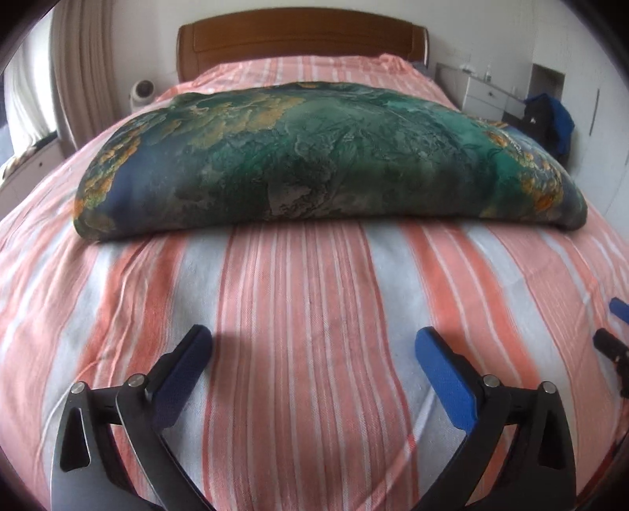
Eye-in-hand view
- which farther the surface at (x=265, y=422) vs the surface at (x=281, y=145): The surface at (x=281, y=145)
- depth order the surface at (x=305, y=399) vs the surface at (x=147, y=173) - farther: The surface at (x=147, y=173)
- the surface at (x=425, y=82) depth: 1.122 m
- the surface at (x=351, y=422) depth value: 0.075 m
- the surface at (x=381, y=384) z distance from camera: 0.085 m
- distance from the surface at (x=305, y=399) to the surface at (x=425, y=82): 1.755 m
